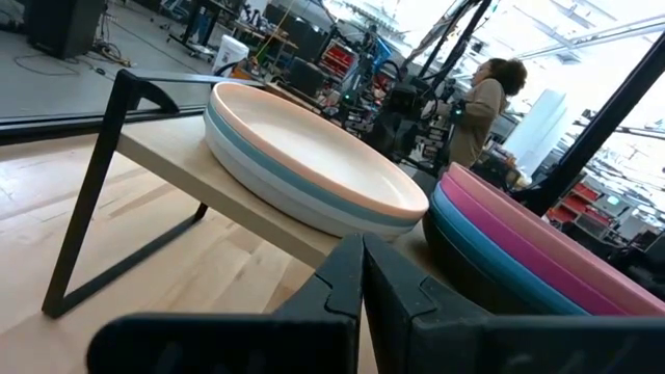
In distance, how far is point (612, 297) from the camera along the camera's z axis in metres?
0.183

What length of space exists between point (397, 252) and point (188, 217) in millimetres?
379

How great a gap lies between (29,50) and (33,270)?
12.076 ft

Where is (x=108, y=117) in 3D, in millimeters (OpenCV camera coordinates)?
(-123, -39, 181)

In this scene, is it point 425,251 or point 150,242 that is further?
point 150,242

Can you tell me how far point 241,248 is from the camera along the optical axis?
1.372 ft

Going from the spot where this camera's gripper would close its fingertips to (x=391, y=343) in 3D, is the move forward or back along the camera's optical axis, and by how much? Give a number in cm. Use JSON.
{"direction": "back", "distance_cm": 3.8}

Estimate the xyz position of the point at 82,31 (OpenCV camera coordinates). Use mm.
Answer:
(-2362, -1481, 3117)

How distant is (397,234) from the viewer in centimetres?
23.8

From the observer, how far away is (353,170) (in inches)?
13.48

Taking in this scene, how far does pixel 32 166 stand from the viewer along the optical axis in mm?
346

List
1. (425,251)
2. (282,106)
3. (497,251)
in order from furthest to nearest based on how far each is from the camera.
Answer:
(282,106)
(425,251)
(497,251)

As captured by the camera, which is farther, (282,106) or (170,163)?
(282,106)

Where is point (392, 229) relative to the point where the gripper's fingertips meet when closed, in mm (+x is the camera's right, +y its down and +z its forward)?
(29, 8, 118)

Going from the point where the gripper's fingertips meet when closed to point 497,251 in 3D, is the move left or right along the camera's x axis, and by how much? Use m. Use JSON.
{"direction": "right", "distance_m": 0.092}

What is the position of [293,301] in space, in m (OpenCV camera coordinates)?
(-0.008, 0.021, 0.063)

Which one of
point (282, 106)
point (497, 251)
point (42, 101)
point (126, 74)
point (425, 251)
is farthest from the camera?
point (42, 101)

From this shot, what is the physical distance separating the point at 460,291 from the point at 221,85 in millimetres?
227

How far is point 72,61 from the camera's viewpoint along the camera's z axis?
10.120ft

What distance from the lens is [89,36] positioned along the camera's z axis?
3.269 m

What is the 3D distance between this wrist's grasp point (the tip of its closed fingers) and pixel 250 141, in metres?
0.113

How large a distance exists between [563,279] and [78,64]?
401.0 centimetres

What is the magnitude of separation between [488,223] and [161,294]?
0.899 ft

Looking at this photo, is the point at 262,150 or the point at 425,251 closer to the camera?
the point at 262,150

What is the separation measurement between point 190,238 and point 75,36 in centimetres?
374.3

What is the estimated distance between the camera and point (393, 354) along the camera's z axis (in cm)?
7.1

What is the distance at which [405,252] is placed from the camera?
25.5 cm
